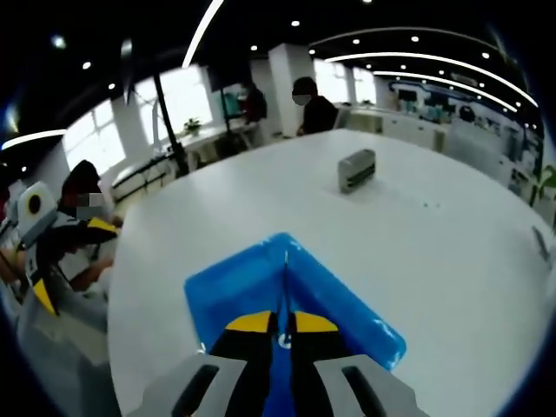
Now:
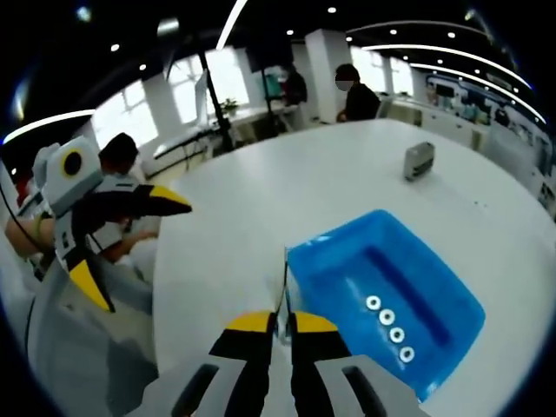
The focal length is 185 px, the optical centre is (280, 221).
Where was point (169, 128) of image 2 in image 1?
[136, 149]
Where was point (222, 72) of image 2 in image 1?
[187, 91]
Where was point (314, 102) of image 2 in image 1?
[277, 117]
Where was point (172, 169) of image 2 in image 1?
[137, 193]
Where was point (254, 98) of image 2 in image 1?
[216, 117]
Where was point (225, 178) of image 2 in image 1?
[170, 206]
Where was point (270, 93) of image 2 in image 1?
[229, 112]
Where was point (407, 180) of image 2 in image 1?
[343, 191]
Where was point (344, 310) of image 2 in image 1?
hidden
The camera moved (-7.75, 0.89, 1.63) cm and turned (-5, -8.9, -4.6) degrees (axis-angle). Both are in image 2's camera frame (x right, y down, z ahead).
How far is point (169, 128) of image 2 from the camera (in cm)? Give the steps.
Same point in image 1: (136, 149)
Lens distortion: too large to triangulate
Depth by eye: about 303.0 cm
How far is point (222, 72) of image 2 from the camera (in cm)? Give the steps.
Same point in image 1: (187, 91)
Lens distortion: too large to triangulate
Depth by eye: about 278.1 cm
